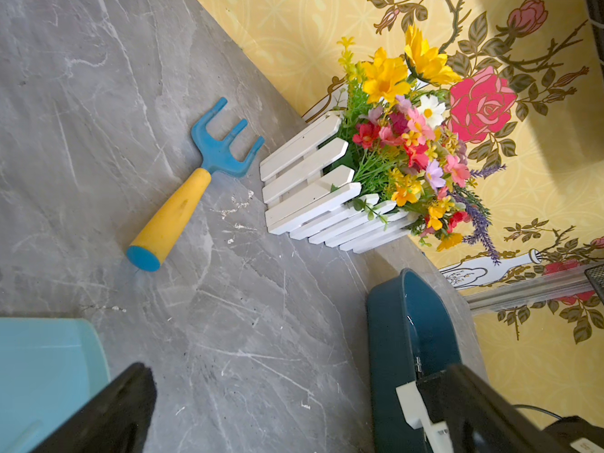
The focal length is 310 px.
The distance from the camera to the spot at pixel (421,206) is thirteen inches.
The distance from the camera to the spot at pixel (26,387) is six inches.
The distance from the camera to the storage box located at (407,345) is fourteen inches.
The distance from the camera to the spot at pixel (526,325) is thirty-three inches.
The distance from the camera to the spot at pixel (437,271) is thirty-one inches.
The distance from the camera to the spot at pixel (239,281) is eleven inches.
The segment joining the spot at pixel (337,295) and the storage box located at (407,345) has a length of four inches.
